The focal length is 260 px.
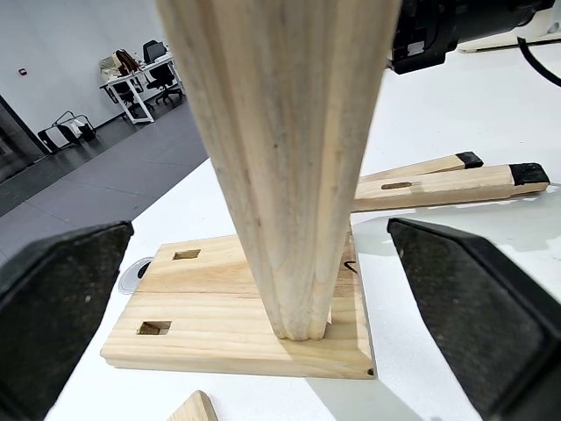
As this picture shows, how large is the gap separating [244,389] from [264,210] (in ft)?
0.52

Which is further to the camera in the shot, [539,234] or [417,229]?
[539,234]

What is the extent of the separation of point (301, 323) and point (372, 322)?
78 millimetres

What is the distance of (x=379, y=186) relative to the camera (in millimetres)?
281

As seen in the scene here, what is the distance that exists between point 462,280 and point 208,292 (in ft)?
0.69

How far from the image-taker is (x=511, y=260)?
2.28 inches

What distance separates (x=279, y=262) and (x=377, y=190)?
0.21 m

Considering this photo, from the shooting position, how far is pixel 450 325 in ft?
0.22

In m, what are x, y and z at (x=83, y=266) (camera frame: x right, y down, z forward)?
(-0.053, 0.012, 0.072)

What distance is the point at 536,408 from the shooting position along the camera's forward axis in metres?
0.04

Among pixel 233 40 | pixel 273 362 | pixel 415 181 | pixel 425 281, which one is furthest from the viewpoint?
pixel 415 181

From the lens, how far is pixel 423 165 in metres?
0.30

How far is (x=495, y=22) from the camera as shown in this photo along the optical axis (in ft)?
0.49

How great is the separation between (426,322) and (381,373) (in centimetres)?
11.6

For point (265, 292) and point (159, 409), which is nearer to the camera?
point (265, 292)

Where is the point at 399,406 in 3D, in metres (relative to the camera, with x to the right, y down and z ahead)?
(0.070, 0.107, 0.154)

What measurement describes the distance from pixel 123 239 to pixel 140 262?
10.84 inches

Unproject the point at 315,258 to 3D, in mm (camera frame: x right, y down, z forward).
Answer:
(13, 13, 100)

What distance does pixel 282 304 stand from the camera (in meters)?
0.13

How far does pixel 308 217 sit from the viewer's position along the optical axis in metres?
0.09

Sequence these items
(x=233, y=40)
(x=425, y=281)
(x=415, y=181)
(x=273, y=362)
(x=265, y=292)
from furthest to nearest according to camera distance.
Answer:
1. (x=415, y=181)
2. (x=273, y=362)
3. (x=265, y=292)
4. (x=425, y=281)
5. (x=233, y=40)

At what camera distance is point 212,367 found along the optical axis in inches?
7.74

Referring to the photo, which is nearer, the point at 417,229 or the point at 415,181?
the point at 417,229
